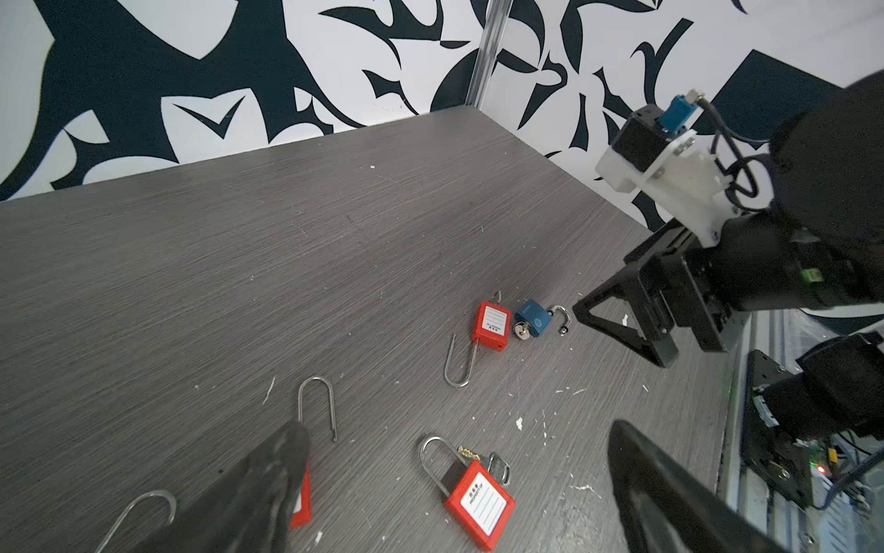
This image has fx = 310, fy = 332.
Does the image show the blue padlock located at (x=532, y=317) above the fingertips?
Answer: yes
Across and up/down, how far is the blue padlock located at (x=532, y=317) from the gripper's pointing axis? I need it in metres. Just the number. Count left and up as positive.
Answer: (-0.105, -0.147)
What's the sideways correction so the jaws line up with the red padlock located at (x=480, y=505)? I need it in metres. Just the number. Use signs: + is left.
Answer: -0.023
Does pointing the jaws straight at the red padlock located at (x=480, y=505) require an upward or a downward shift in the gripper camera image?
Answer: down
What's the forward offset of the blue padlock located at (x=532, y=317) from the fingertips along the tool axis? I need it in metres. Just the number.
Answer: 0.262
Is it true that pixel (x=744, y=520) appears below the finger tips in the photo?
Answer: yes
